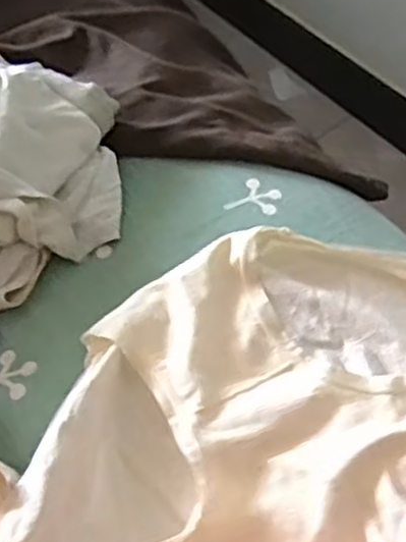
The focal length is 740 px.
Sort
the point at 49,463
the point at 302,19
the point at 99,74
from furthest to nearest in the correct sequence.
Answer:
the point at 302,19
the point at 99,74
the point at 49,463

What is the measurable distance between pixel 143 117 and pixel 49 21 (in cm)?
13.3

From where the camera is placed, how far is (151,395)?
0.40 meters

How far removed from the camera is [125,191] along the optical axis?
489 mm

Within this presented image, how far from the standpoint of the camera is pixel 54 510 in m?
0.35

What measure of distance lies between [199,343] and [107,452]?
0.08 meters

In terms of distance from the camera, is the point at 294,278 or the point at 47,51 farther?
the point at 47,51

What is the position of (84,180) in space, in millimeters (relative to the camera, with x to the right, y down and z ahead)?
(-72, -54, 475)

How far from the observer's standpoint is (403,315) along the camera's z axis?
1.426ft

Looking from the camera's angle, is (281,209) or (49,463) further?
(281,209)

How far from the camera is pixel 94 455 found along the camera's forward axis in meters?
0.38

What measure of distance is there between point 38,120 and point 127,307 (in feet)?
0.43

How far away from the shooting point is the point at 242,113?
20.78 inches

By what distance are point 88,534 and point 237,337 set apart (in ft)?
0.44

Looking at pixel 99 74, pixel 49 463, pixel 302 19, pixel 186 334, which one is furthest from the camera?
pixel 302 19

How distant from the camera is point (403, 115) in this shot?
4.176 ft

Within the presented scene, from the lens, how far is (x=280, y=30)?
1450 millimetres

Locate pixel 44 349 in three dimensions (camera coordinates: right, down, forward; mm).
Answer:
(-90, 46, 429)

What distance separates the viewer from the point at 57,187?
0.47 meters

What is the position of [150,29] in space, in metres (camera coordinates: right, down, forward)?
(-0.038, -0.179, 0.588)

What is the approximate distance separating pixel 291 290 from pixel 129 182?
0.13 m

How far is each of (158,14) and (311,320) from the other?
30.4cm
